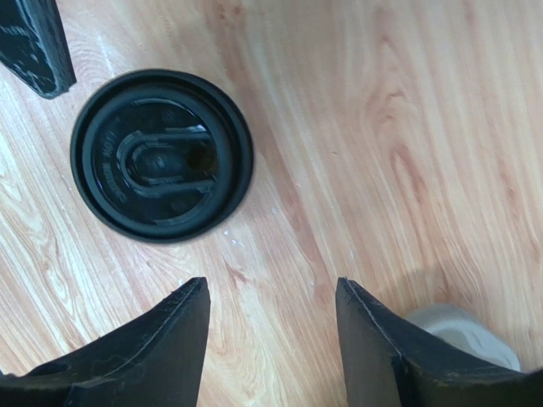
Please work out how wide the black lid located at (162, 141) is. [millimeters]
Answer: about 89mm
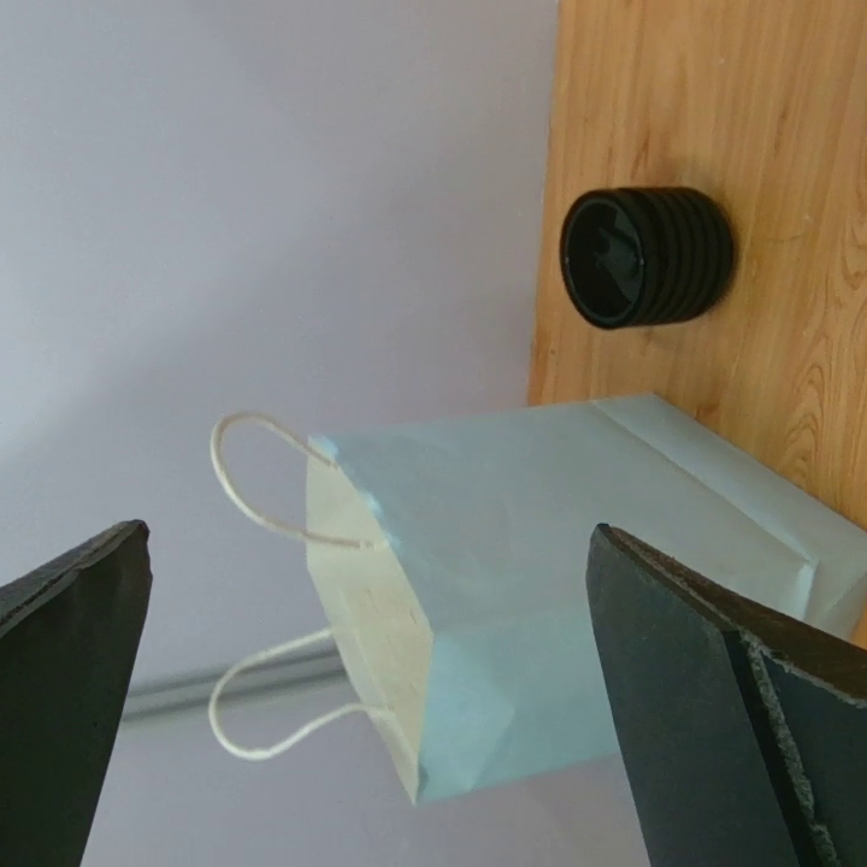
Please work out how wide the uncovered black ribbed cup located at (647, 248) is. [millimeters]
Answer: about 109mm
